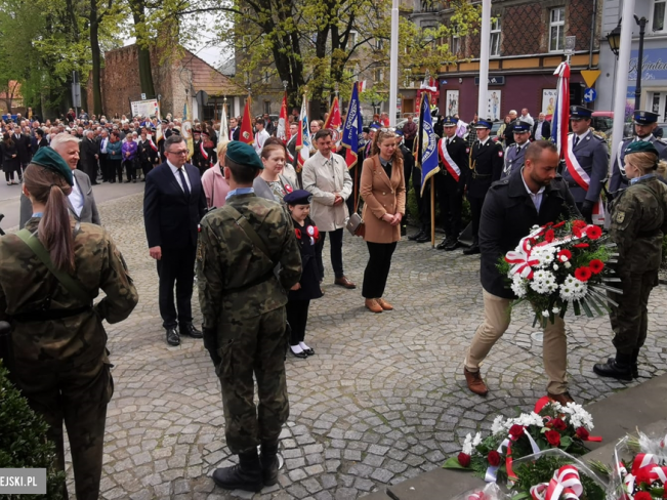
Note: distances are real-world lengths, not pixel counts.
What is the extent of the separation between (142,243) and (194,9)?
981cm

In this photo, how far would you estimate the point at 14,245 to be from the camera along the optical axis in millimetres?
2840

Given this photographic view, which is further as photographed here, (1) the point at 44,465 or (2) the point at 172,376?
(2) the point at 172,376

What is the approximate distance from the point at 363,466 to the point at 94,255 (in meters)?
2.20

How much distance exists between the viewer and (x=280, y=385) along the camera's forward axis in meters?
3.76

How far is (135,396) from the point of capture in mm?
5035

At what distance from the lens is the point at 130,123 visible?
2599cm

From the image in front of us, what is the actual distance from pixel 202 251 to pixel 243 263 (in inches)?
9.9

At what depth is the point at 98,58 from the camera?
3201 centimetres

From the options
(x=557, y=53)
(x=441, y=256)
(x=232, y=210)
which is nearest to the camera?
(x=232, y=210)

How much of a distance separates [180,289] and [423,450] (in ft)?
10.7

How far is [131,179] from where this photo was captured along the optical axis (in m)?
22.8

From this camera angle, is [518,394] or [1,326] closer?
[1,326]

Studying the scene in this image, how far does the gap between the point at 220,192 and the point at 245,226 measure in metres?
3.38

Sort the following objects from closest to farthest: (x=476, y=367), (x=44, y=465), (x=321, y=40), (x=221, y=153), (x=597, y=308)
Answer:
(x=44, y=465), (x=597, y=308), (x=476, y=367), (x=221, y=153), (x=321, y=40)

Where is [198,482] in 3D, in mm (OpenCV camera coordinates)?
(-857, 1470, 3818)

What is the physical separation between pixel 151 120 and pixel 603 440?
24095mm

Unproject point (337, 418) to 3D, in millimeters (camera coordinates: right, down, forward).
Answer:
(30, 1276, 4592)

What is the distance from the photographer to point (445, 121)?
10.8 metres

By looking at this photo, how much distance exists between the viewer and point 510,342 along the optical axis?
6065mm

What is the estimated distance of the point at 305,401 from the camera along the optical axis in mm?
4890

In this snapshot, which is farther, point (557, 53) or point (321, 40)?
point (557, 53)

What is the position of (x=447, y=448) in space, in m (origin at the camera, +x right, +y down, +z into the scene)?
(0.78, 1.36, 4.19)
